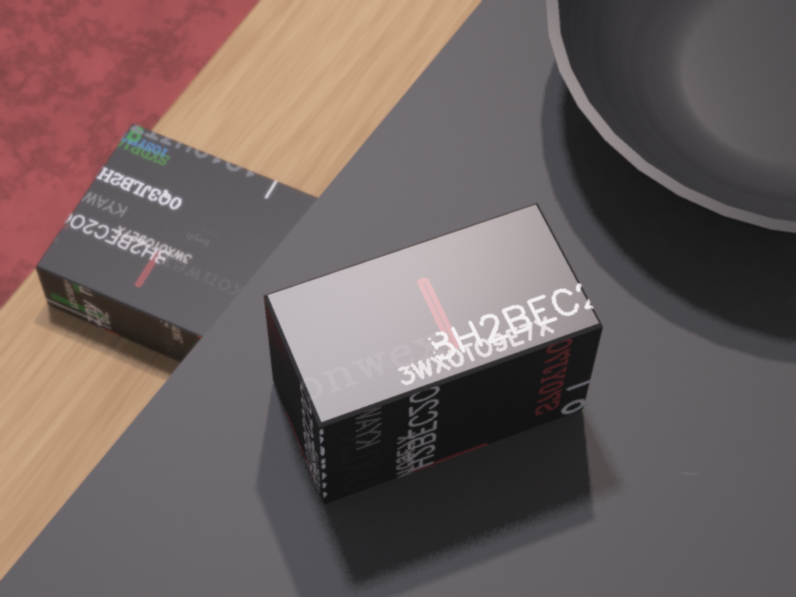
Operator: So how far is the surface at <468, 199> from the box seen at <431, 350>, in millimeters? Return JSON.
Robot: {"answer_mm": 80}
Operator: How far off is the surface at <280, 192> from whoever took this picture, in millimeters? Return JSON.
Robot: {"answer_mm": 805}
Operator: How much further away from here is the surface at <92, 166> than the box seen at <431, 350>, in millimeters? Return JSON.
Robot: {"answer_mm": 1509}
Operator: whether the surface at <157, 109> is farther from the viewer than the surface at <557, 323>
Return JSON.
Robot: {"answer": true}
